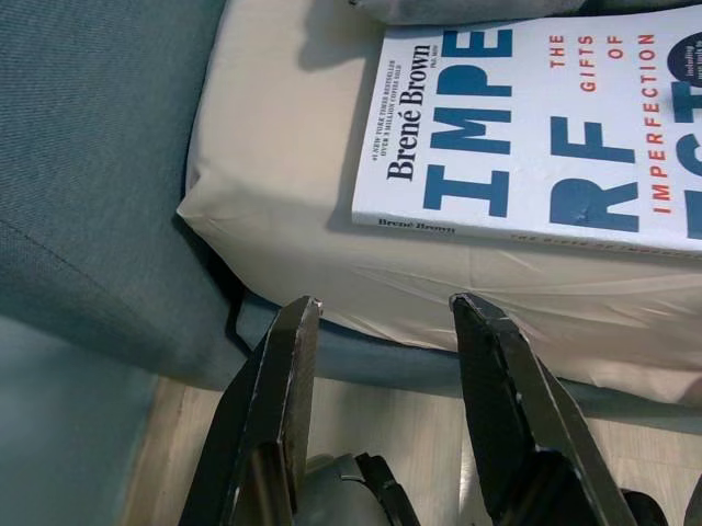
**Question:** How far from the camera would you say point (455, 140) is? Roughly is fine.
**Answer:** 23 cm.

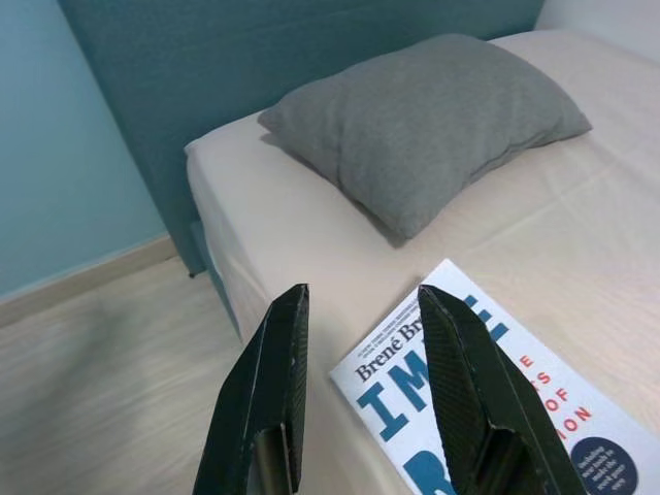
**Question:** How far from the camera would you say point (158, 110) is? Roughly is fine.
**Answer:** 61 cm.

